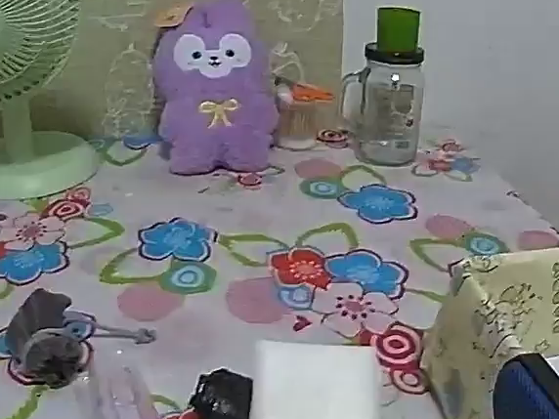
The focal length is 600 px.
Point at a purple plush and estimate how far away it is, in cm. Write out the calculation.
Location: (216, 90)
Endpoints: (156, 91), (273, 80)
Apparent size = √((273 - 156)² + (91 - 80)²) = 118 px
Real size ≈ 14.3 cm
Depth = focal length · real size / apparent size = 600 · 14.3 / 118 = 72.7 cm
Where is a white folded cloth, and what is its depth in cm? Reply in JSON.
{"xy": [314, 413], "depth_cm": 29.8}
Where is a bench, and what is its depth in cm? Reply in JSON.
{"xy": [332, 217], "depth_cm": 60.1}
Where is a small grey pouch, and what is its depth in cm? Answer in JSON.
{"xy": [44, 339], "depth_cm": 36.6}
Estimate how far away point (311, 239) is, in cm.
56.4
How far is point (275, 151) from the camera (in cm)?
76.3
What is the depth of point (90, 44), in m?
0.768
